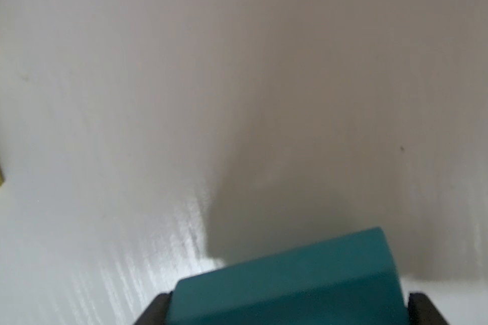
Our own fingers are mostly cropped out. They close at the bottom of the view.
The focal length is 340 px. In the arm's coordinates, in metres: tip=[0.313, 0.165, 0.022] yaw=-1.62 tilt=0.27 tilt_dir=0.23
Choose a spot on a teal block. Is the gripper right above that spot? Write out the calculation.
Teal block: at (283, 278)
Spot straight below the gripper: (285, 320)
Gap right in the image: about 0.000 m
Gap up in the image: about 0.015 m
Image right, in the arm's axes = (cos(yaw), sin(yaw)) = (cos(-1.62), sin(-1.62)) = (-0.049, -0.999)
Image up, in the arm's axes = (-sin(yaw), cos(yaw)) = (0.999, -0.049)
Move = gap right * image right + gap up * image up = 0.000 * (-0.049, -0.999) + 0.015 * (0.999, -0.049) = (0.015, -0.001) m
Goal = tip + move = (0.313, 0.165) + (0.015, -0.001) = (0.328, 0.164) m
Length of the move = sqrt(0.015^2 + (-0.001)^2) = 0.015 m
Lined up (within 0.02 m)? 0.015 < 0.02, so yes
